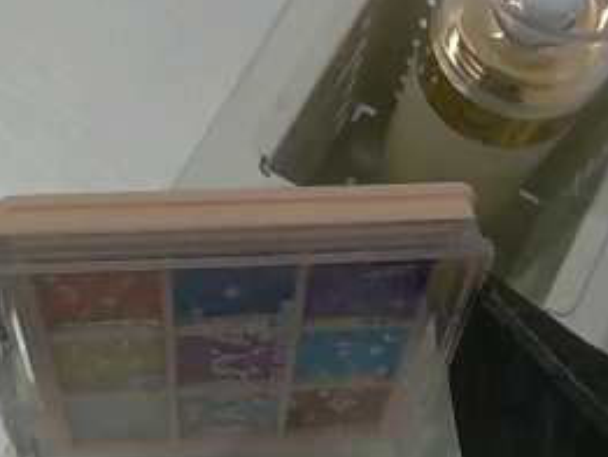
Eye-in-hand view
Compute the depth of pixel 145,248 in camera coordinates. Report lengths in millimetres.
120 millimetres.
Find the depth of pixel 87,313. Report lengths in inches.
5.1 inches.
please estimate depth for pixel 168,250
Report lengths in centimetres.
12.1 centimetres.
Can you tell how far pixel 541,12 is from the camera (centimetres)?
18.2 centimetres.
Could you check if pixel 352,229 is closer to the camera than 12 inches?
Yes.
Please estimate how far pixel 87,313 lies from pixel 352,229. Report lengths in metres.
0.040 metres.
